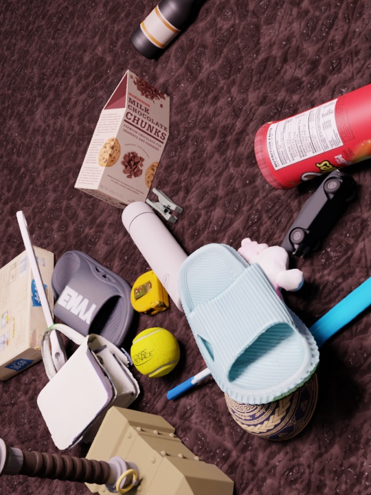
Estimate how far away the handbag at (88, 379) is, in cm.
93.2
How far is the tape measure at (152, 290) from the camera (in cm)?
92.9
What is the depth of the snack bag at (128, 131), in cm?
104.0
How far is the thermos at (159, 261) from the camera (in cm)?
91.6
